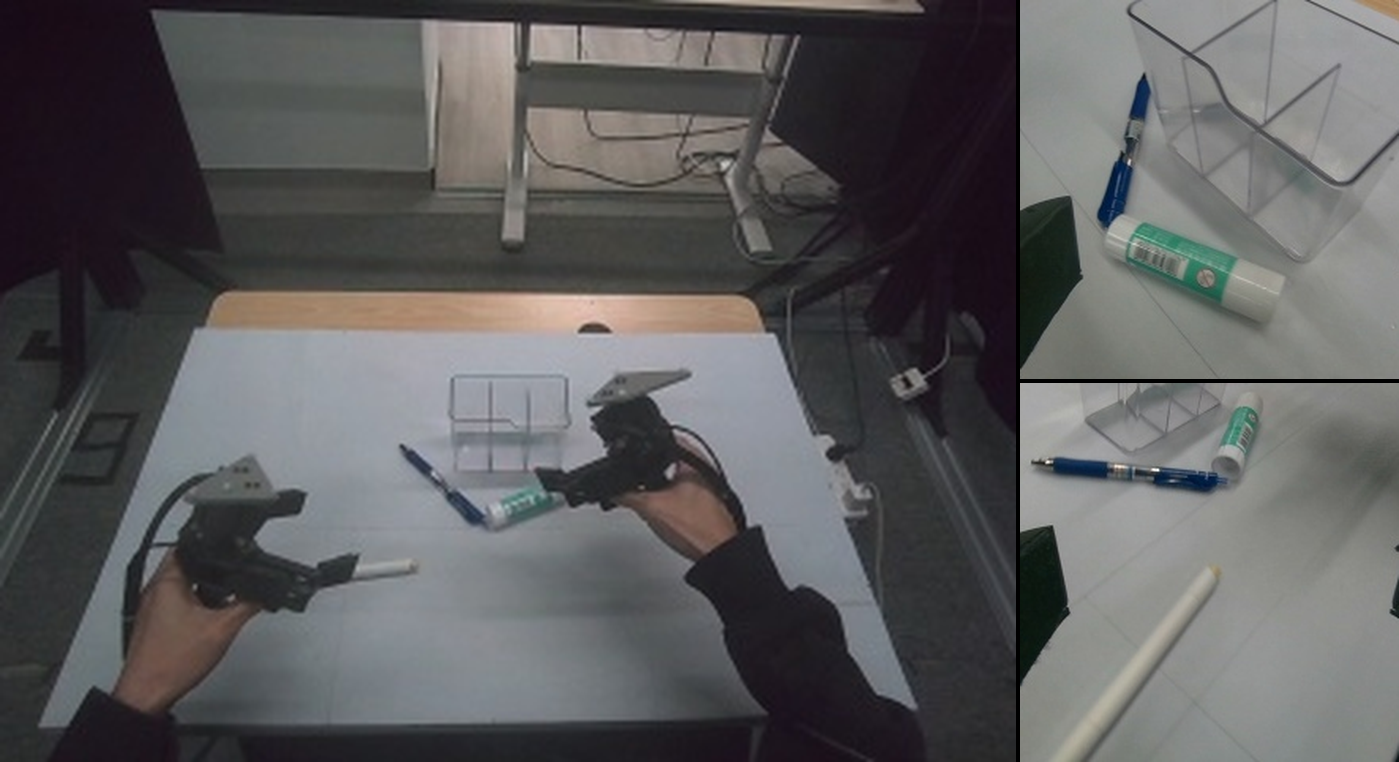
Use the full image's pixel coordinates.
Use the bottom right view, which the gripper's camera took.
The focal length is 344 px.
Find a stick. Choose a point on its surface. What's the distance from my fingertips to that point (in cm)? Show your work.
Where the fingertips would meet: at (1221, 557), depth ≈ 10.8 cm
Stick: at (1148, 657), depth ≈ 19.2 cm
Ahead = object depth - fingertip depth = 19.2 - 10.8 = 8.4 cm
Right of the fingertips ≈ -3.7 cm
Down from the fingertips ≈ 5.2 cm
Straight-line distance = √(ahead² + right² + down²) = √(8.4² + (-3.7)² + 5.2²) = 10.5 cm
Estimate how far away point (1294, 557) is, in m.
0.259
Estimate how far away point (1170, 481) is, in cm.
26.6
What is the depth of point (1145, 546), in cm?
23.8
